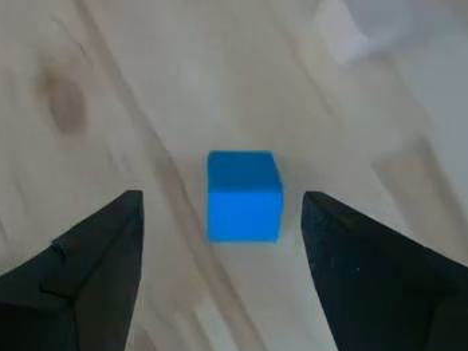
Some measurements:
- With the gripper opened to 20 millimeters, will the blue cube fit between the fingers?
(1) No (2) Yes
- 1
